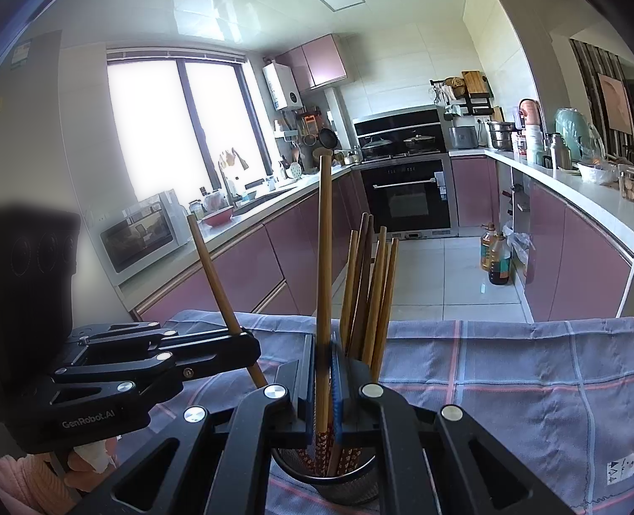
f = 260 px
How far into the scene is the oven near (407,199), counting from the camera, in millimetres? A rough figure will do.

2190

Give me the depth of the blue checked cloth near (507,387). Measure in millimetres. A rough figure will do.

188

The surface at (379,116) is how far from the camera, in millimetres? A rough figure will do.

2297

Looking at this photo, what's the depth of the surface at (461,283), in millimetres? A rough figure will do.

1545

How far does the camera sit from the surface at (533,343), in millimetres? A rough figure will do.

217

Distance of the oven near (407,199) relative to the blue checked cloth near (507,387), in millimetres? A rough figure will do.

2196

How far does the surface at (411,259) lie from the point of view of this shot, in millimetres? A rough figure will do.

2016

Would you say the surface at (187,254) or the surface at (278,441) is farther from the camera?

surface at (187,254)

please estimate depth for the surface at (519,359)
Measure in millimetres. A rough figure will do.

210

